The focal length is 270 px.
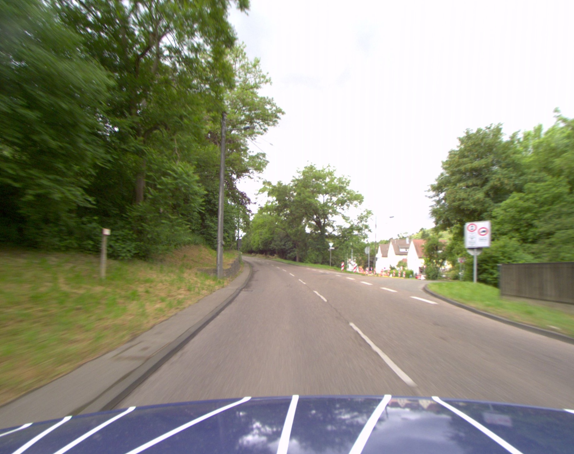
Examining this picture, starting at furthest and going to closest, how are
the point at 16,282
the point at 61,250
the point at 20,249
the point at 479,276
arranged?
1. the point at 479,276
2. the point at 61,250
3. the point at 20,249
4. the point at 16,282

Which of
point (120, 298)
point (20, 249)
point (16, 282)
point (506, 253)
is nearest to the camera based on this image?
point (16, 282)

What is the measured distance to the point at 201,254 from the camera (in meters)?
19.8

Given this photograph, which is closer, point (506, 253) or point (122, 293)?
point (122, 293)

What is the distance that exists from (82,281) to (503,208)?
91.7 ft

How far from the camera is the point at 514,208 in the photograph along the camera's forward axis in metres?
21.3

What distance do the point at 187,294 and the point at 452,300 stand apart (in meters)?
9.57

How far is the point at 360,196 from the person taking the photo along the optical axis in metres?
42.0

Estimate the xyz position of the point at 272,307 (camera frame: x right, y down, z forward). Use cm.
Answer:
(-46, 270, 893)

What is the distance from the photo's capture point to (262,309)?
8746mm

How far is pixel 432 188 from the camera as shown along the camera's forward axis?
29.6 meters

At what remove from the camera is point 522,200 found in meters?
20.4

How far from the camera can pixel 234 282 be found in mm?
16490

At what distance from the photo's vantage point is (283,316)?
7395 millimetres

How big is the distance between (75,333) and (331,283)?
1276 cm

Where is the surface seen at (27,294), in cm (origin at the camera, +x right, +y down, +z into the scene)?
(-602, 158, 641)

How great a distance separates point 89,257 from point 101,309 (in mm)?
5495

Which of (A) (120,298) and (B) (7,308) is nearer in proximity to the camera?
(B) (7,308)

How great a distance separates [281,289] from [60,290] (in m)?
8.75

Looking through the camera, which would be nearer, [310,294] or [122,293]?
[122,293]

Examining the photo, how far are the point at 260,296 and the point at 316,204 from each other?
25363mm

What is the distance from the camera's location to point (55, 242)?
9689 millimetres

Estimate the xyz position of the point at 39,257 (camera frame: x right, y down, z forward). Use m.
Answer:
(-7.94, 1.03, 8.97)
